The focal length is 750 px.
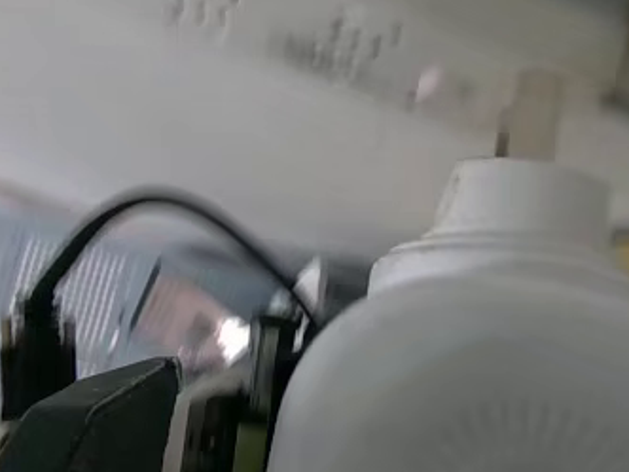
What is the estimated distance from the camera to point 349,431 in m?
0.08

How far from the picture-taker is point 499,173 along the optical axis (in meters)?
0.10

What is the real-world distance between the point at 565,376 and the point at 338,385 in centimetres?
2.5

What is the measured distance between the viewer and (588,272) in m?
0.09

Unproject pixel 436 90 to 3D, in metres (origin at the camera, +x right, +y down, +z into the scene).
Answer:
(0.033, -0.039, 0.205)

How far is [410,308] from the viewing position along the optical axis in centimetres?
8.2

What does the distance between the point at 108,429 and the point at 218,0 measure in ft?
0.46

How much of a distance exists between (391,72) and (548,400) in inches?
5.62

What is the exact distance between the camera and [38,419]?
0.08 metres

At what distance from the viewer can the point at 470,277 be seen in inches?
3.17

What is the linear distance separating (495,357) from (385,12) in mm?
118

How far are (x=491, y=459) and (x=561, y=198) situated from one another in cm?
3.7

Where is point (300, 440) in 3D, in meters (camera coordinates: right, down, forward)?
(-0.002, 0.023, 0.080)

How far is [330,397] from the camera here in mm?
80

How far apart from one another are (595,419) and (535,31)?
0.12 m

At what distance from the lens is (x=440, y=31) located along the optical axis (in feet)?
0.58

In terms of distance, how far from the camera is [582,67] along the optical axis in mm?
176

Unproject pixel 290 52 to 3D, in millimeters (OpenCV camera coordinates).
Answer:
(-6, -50, 211)
